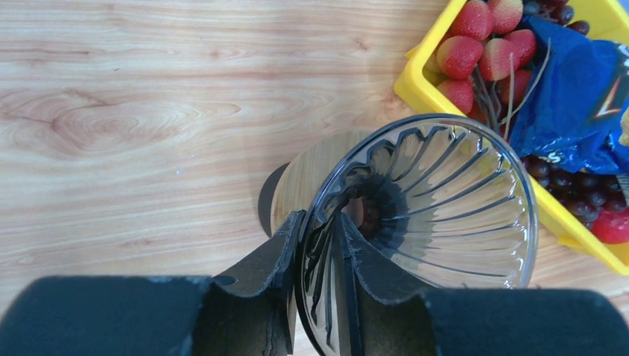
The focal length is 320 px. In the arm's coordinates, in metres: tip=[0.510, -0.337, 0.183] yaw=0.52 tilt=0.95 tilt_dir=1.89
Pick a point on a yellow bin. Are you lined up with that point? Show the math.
Yellow bin: at (560, 224)
Going straight down, the gripper lands at: (317, 218)
Offset right in the image ≈ 0.316 m
Offset up in the image ≈ -0.020 m
Image right, in the arm's axes = (cos(yaw), sin(yaw)) = (cos(0.52), sin(0.52)) = (0.868, 0.497)
Image up, in the arm's axes = (-sin(yaw), cos(yaw)) = (-0.497, 0.868)
Move = offset right × image right + offset up × image up = 0.316 × (0.868, 0.497) + (-0.020) × (-0.497, 0.868) = (0.284, 0.140) m
Goal = tip + move = (0.510, -0.337) + (0.284, 0.140) = (0.794, -0.197) m
Length of the move = √(0.284² + 0.140²) = 0.317 m
Lined up (within 0.02 m)? 0.317 ≥ 0.02, so no
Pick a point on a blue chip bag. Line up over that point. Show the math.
Blue chip bag: at (567, 131)
Going straight down, the gripper lands at: (317, 218)
Offset right in the image ≈ 0.244 m
Offset up in the image ≈ 0.068 m
Image right, in the arm's axes = (cos(yaw), sin(yaw)) = (cos(0.52), sin(0.52)) = (0.868, 0.497)
Image up, in the arm's axes = (-sin(yaw), cos(yaw)) = (-0.497, 0.868)
Move = offset right × image right + offset up × image up = 0.244 × (0.868, 0.497) + 0.068 × (-0.497, 0.868) = (0.178, 0.180) m
Goal = tip + move = (0.510, -0.337) + (0.178, 0.180) = (0.688, -0.157) m
Length of the move = √(0.178² + 0.180²) = 0.253 m
Lined up to begin with (within 0.02 m)? 0.253 ≥ 0.02, so no
